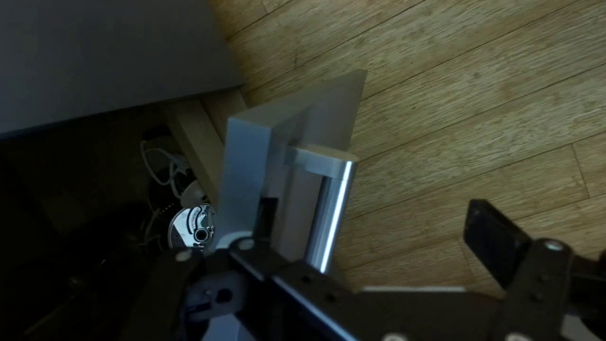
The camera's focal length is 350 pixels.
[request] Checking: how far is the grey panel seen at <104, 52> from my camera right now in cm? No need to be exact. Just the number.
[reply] 43
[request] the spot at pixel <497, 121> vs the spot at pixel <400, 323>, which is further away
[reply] spot at pixel <497, 121>
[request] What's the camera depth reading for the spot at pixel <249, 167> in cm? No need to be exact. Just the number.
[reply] 14
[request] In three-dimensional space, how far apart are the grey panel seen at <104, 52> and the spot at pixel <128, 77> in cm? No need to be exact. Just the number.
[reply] 4
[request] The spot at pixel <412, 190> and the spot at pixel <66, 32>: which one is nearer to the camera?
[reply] spot at pixel <66, 32>
